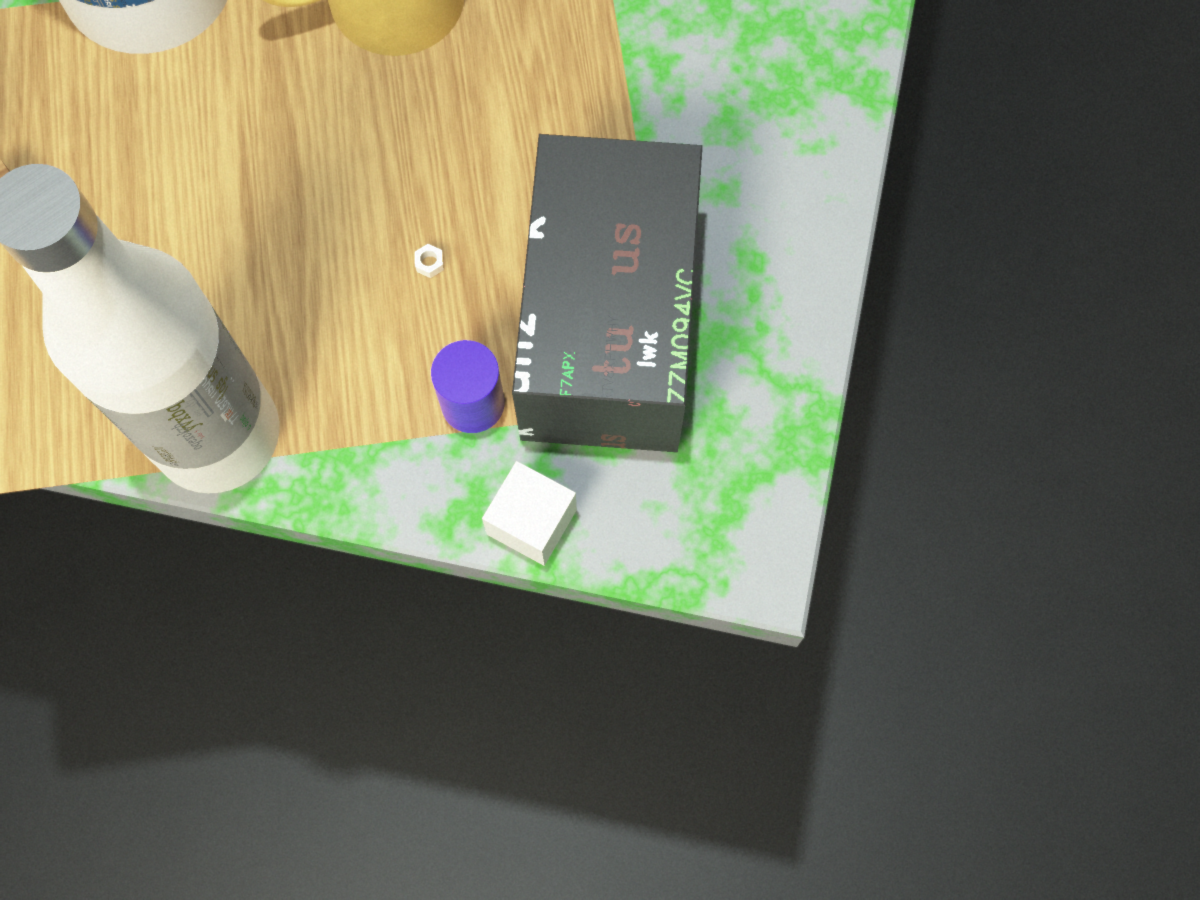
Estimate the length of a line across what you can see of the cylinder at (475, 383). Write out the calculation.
Actual size: about 2.8 cm
Endpoints: (437, 395), (499, 377)
Size in pixels = sqrt((499 - 437)^2 + (395 - 377)^2) = 65 px
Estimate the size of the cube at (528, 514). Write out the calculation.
Actual size: about 3.5 cm
Endpoints: (511, 547), (548, 478)
Size in pixels = sqrt((548 - 511)^2 + (547 - 478)^2) = 78 px
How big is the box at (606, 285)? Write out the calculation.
Actual size: about 13.6 cm
Endpoints: (595, 445), (618, 139)
Size in pixels = sqrt((618 - 595)^2 + (445 - 139)^2) = 307 px
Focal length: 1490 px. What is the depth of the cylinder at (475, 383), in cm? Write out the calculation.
Distance = focal length * actual size / size in pixels = 1490 * 2.8 / 65 = 64.2 cm
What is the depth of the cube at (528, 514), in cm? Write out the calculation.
Distance = focal length * actual size / size in pixels = 1490 * 3.5 / 78 = 66.9 cm
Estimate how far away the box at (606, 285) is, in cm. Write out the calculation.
Distance = focal length * actual size / size in pixels = 1490 * 13.6 / 307 = 66.0 cm
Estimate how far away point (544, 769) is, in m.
1.27
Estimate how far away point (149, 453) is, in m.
0.63
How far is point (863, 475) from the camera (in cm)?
135.1
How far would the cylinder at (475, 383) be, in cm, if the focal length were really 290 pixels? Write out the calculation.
Distance = focal length * actual size / size in pixels = 290 * 2.8 / 65 = 12.5 cm
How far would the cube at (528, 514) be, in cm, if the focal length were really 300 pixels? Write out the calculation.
Distance = focal length * actual size / size in pixels = 300 * 3.5 / 78 = 13.5 cm
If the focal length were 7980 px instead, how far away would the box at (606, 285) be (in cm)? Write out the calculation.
Distance = focal length * actual size / size in pixels = 7980 * 13.6 / 307 = 353.5 cm
